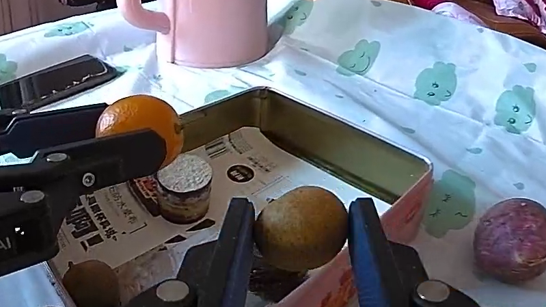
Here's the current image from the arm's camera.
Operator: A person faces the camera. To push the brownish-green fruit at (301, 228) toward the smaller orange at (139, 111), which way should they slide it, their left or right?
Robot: right
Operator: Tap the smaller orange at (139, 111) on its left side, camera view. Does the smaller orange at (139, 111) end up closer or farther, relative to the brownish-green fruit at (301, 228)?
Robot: closer
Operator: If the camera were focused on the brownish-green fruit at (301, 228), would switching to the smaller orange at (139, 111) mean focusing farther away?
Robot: yes
